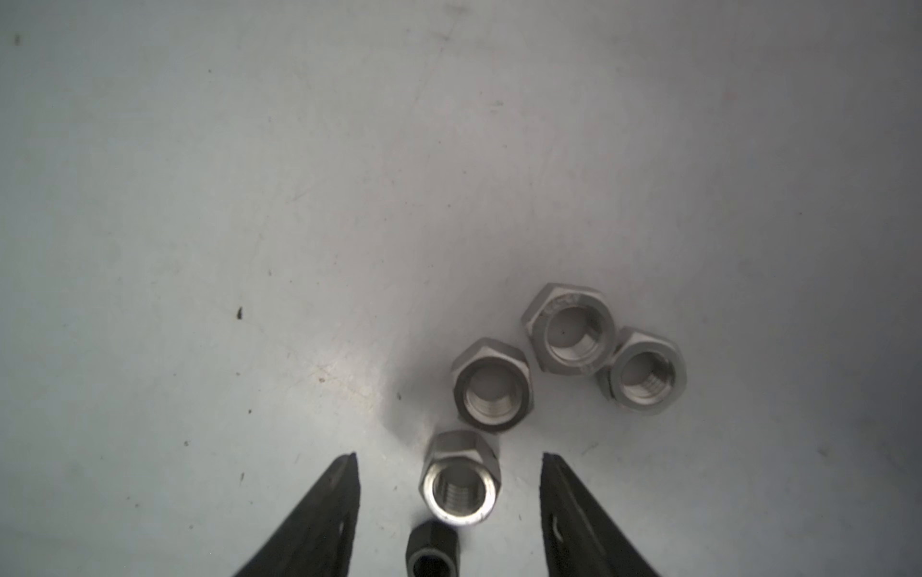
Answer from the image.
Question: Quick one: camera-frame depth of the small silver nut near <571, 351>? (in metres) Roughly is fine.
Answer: 0.10 metres.

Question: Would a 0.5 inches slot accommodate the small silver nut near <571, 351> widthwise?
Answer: No.

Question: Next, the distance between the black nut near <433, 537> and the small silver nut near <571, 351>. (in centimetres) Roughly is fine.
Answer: 8 centimetres.

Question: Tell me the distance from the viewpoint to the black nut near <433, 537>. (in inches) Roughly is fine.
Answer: 4 inches.

